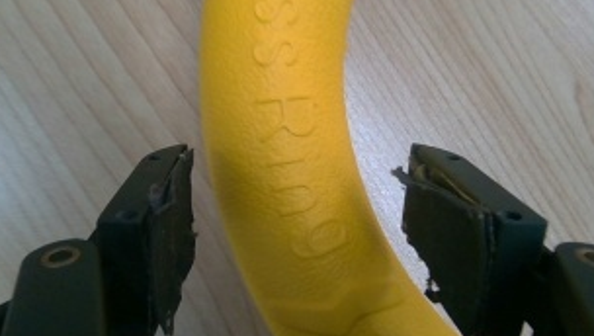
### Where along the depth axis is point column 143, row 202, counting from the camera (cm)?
Roughly 7.2 centimeters from the viewpoint.

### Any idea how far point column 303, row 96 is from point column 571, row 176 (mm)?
They're about 105 millimeters apart.

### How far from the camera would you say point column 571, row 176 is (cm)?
Around 15.1 centimeters.

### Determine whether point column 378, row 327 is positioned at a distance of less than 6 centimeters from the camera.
No

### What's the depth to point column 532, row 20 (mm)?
Approximately 150 millimeters.

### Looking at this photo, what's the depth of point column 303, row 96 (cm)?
Point column 303, row 96 sits about 10.2 centimeters away.

